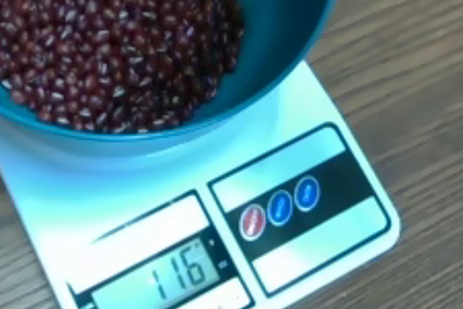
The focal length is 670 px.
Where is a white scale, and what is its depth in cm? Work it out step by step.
Location: (190, 231)
Edge pixels: (38, 252), (336, 111)
Apparent size = sqrt((336 - 38)^2 + (252 - 111)^2) = 330 px
Actual size ≈ 14.9 cm
Distance from the camera = focal length * actual size / apparent size = 670 * 14.9 / 330 = 30.3 cm
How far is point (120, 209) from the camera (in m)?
0.29
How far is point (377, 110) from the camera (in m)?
0.34
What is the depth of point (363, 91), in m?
0.34
